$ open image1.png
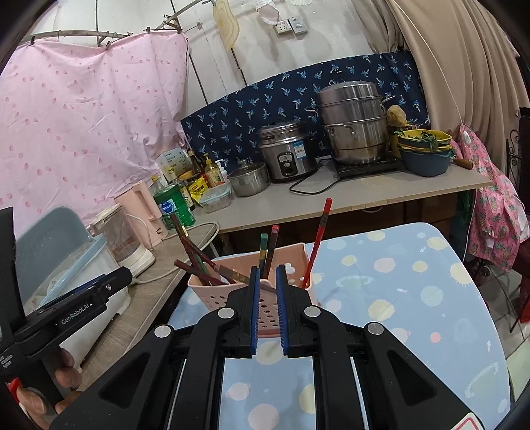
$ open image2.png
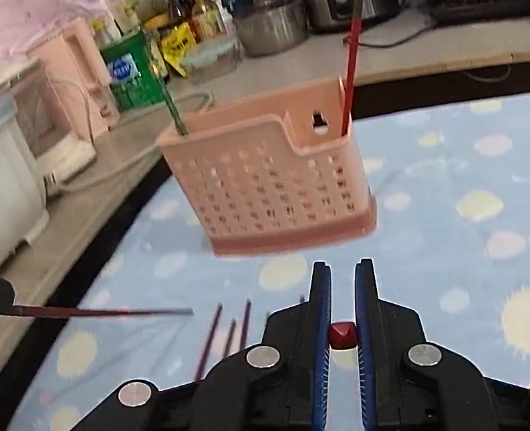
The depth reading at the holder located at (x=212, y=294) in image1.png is two hundred ninety millimetres.
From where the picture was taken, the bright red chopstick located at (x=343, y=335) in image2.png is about one hundred fifteen millimetres away.
